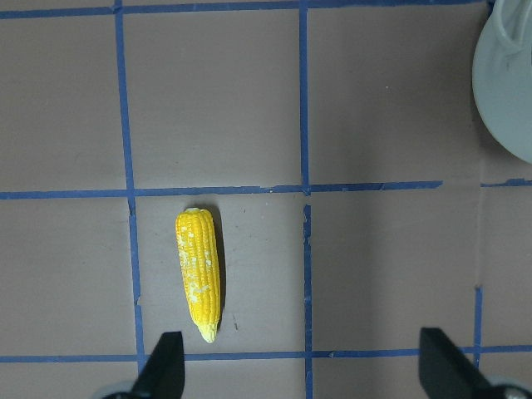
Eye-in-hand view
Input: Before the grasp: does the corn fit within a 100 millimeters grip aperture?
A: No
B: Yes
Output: B
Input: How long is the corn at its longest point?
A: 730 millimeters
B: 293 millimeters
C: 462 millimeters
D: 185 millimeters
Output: D
